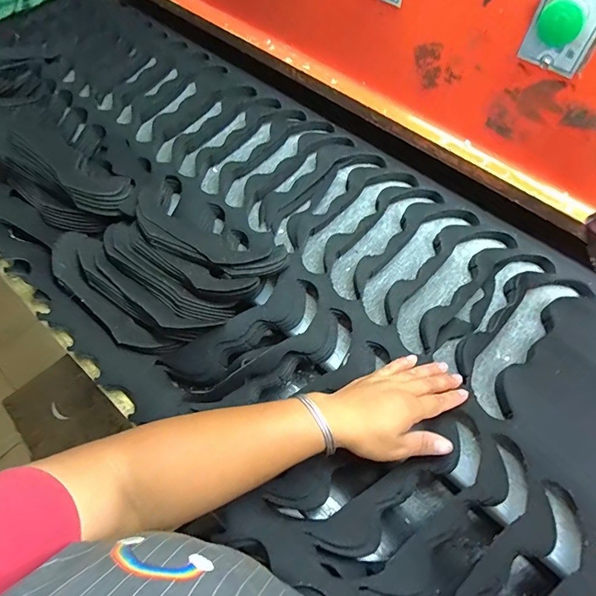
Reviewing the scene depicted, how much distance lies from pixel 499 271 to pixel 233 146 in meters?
0.45

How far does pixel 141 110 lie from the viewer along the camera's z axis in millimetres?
729

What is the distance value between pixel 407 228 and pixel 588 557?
410 mm

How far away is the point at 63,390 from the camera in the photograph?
4.555ft

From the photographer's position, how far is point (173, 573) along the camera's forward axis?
0.24m

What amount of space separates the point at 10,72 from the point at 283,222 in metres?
0.57

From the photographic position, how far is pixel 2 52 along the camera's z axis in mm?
767

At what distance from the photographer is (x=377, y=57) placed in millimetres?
571

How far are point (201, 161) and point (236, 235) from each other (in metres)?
0.16

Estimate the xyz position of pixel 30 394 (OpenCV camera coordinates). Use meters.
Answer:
(-0.886, 0.318, 1.366)

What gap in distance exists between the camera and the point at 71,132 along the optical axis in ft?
2.27

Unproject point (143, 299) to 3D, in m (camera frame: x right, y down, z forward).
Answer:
(-0.192, 0.002, 0.512)

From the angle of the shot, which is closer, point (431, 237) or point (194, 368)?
point (194, 368)

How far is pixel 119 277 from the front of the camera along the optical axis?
525 mm

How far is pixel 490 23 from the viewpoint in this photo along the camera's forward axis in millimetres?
437

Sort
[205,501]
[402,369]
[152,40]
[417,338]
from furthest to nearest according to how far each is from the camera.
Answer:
[152,40]
[417,338]
[402,369]
[205,501]

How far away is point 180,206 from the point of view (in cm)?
61.0

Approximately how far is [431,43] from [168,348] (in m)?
0.48

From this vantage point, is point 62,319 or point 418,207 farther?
point 418,207

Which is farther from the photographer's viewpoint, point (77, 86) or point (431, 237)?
point (77, 86)

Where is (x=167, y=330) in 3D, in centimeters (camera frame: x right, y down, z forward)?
(-15.1, 3.7, 47.8)

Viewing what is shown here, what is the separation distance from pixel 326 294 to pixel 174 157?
354 mm

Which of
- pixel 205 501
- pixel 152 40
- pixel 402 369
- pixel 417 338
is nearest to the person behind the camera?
pixel 205 501
